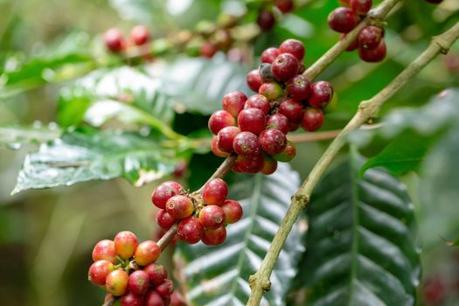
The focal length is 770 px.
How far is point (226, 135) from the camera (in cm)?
37.1
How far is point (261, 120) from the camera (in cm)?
36.8
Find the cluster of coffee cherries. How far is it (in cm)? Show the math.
Location: (269, 111)
Edges: (232, 169), (304, 50)
Apparent size = sqrt((304 - 232)^2 + (169 - 50)^2) = 139 px
Physical size ≈ 6.8 cm
Distance from the camera = focal length * physical size / apparent size = 770 * 6.8 / 139 = 37.7 cm
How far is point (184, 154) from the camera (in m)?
0.499
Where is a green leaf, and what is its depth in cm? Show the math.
Location: (94, 159)
Edges: (23, 166), (175, 152)
Apparent size = sqrt((175 - 23)^2 + (166 - 152)^2) = 153 px
Physical size ≈ 9.2 cm
Distance from the camera = focal length * physical size / apparent size = 770 * 9.2 / 153 = 46.3 cm
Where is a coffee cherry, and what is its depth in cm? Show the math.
Location: (343, 19)
Edges: (328, 20), (358, 19)
Apparent size = sqrt((358 - 328)^2 + (20 - 19)^2) = 30 px
Physical size ≈ 1.5 cm
Distance from the camera = focal length * physical size / apparent size = 770 * 1.5 / 30 = 38.5 cm
